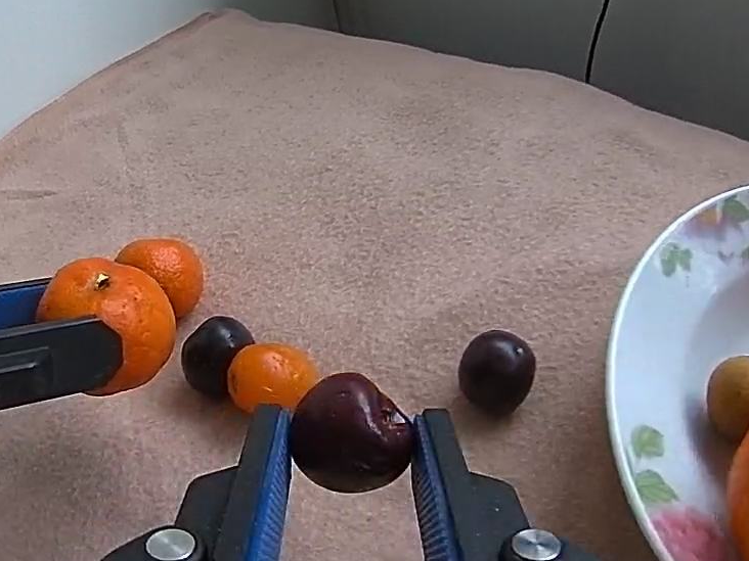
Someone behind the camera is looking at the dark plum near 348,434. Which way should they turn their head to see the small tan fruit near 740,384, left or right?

right

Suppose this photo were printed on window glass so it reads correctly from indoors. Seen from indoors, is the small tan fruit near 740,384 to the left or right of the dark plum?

right

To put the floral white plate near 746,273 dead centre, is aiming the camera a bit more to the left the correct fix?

no

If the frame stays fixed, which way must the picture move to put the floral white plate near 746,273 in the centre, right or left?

left

